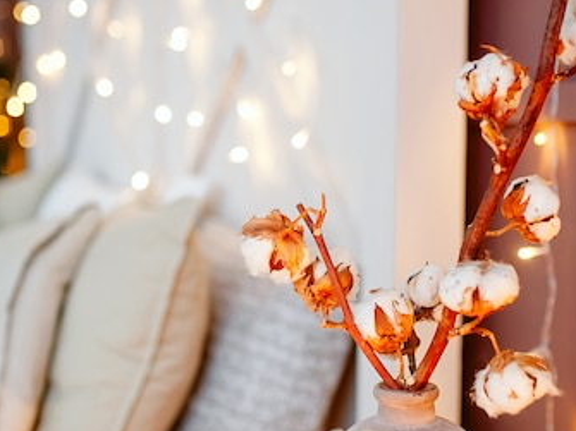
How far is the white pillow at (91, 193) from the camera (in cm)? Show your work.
Endpoints: (39, 207), (135, 197)
Physical size ≈ 24.7 cm
Size in the image = √((135 - 39)² + (207 - 197)²) = 97 px
Focal length ≈ 1030 px
Depth = focal length × physical size / size in the image = 1030 × 24.7 / 97 = 262.3 cm
